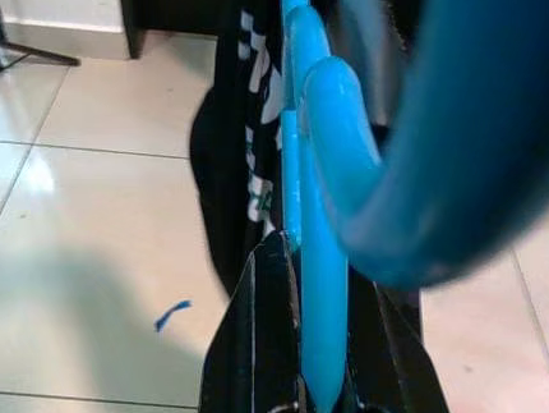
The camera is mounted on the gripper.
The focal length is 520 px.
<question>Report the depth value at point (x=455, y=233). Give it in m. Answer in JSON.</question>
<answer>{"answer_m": 0.059}</answer>
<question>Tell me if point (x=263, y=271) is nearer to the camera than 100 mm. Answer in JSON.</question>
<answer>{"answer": true}</answer>
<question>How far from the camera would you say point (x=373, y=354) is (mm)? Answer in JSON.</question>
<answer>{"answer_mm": 72}</answer>
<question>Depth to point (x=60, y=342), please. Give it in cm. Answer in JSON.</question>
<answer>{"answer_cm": 92.2}</answer>
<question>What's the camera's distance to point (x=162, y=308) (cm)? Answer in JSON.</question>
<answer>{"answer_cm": 98.8}</answer>
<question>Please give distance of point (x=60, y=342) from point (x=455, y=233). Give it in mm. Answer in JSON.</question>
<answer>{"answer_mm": 979}</answer>
